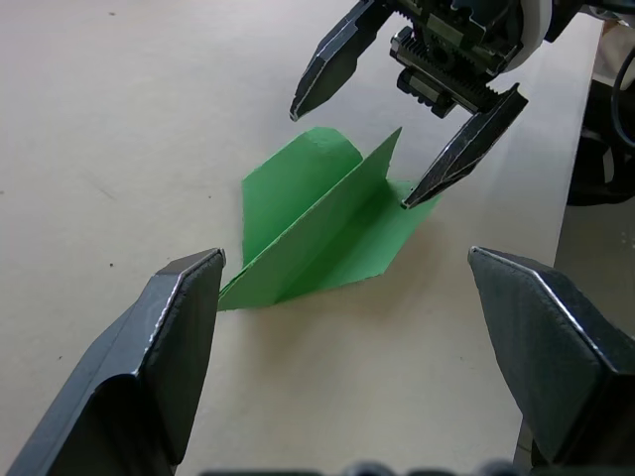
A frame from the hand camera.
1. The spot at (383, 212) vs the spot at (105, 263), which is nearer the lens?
the spot at (105, 263)
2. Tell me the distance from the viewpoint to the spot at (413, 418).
approx. 155 mm
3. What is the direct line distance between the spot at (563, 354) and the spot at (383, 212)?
approx. 155 mm
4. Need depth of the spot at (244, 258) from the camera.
approx. 185 mm
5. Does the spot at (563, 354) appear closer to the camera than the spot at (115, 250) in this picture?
yes
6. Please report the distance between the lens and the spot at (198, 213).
approx. 181 mm
